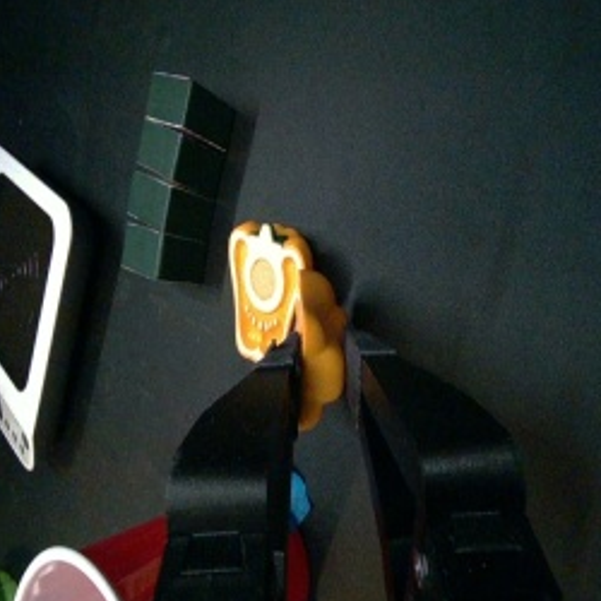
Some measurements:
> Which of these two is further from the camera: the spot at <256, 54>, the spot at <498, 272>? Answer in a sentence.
Comparing the spot at <256, 54> with the spot at <498, 272>, the object at greater depth is the spot at <256, 54>.
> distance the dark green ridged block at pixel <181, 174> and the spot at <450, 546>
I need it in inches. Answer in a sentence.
A string stretched from the dark green ridged block at pixel <181, 174> to the spot at <450, 546> would measure 7.7 inches.
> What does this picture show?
A black gripper is around an orange toy that looks like a halved bell pepper on a dark surface, with a dark green block, a white-framed object and some red and white items nearby.
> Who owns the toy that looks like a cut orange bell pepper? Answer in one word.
Unknown
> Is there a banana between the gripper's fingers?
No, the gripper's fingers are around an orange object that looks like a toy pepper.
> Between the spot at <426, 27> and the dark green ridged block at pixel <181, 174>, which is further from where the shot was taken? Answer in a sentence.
Of the dark green ridged block at pixel <181, 174> and the spot at <426, 27>, the one sitting further away is the dark green ridged block at pixel <181, 174>.
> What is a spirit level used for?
A spirit level is used to check whether a surface is perfectly horizontal or vertical.
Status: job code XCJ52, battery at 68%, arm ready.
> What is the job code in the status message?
The job code is XCJ52.
